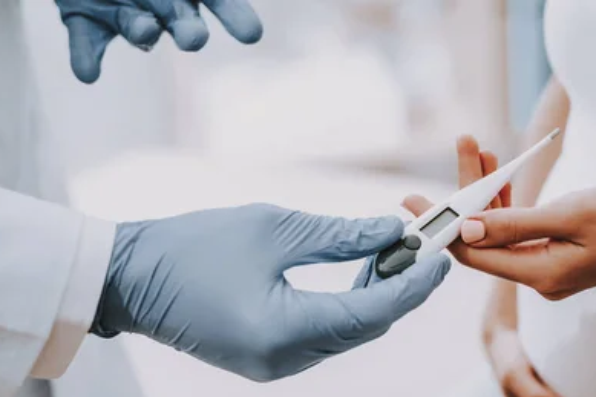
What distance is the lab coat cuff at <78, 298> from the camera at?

Roughly 75.4 centimeters

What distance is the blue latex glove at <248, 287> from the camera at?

Roughly 74.1 centimeters

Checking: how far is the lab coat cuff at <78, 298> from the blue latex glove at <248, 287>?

Roughly 10.0 centimeters

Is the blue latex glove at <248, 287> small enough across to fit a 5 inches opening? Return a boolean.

True

